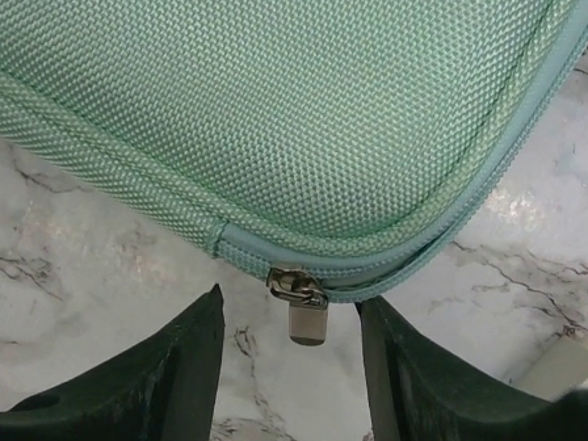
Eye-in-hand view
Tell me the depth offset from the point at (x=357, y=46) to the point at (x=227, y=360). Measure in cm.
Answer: 10.4 cm.
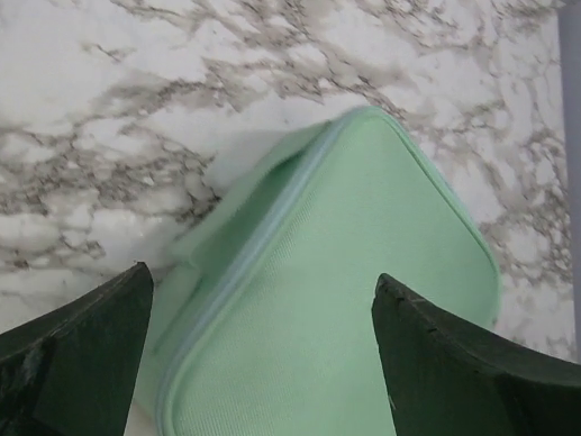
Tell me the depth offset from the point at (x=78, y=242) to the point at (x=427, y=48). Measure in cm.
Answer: 22.0 cm.
